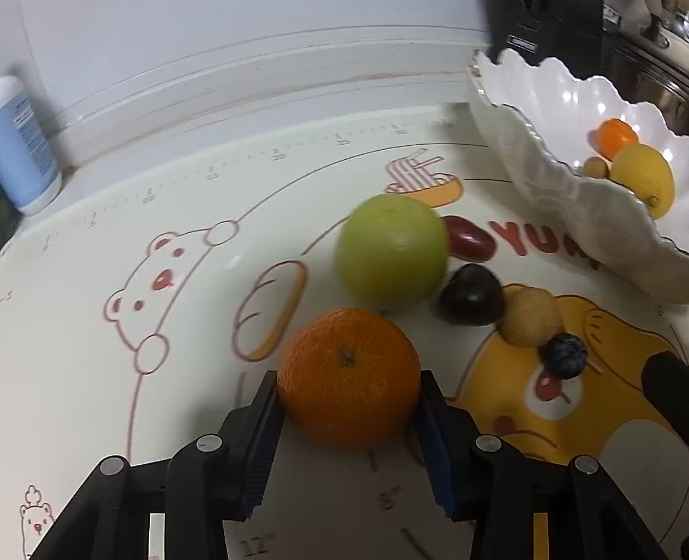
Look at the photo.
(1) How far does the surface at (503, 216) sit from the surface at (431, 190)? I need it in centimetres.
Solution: Just about 4.8cm.
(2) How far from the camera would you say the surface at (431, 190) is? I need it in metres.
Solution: 0.204m from the camera.
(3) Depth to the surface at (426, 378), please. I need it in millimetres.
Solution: The camera is 108mm from the surface at (426, 378).
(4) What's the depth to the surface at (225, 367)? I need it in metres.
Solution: 0.134m, roughly.
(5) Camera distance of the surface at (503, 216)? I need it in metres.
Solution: 0.191m.
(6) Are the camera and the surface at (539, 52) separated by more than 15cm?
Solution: yep
